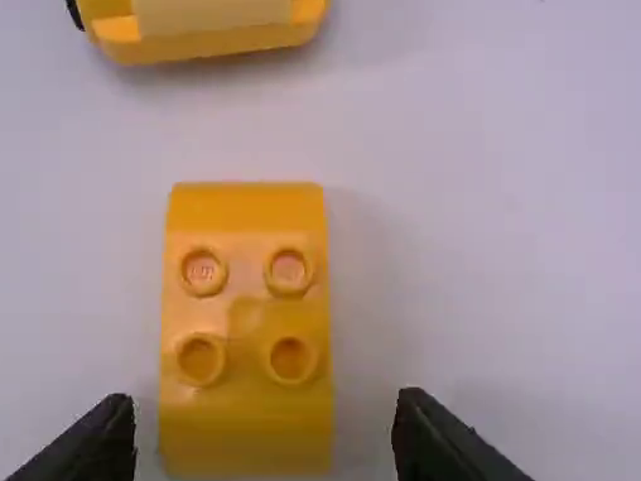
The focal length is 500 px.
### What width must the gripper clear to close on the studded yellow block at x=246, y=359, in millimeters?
29 mm.

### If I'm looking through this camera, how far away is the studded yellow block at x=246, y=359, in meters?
0.085 m.

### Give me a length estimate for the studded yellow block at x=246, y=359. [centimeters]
5.4 cm.

